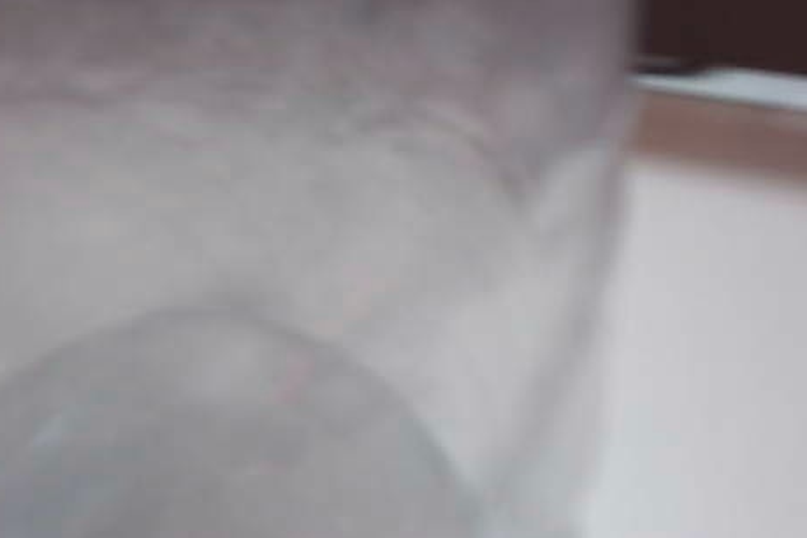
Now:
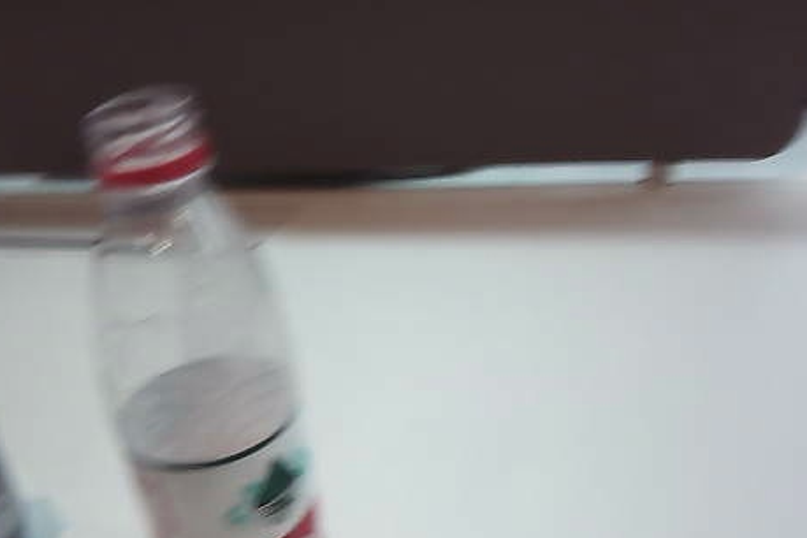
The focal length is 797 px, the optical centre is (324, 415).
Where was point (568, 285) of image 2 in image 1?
out of view
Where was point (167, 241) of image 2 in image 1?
out of view
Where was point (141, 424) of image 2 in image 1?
out of view
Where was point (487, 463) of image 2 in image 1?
out of view
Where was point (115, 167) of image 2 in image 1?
out of view
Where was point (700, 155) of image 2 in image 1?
out of view
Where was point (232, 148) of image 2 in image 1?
out of view
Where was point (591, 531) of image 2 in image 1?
out of view
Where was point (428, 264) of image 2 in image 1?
[651, 206]
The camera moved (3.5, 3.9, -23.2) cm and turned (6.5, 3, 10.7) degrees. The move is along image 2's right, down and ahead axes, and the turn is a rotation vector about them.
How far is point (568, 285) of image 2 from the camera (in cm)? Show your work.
Same point in image 1: out of view, so can't triangulate
Depth by eye: about 56.2 cm
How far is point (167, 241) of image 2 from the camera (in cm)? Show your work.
Same point in image 1: out of view, so can't triangulate
Depth by eye: about 22.6 cm
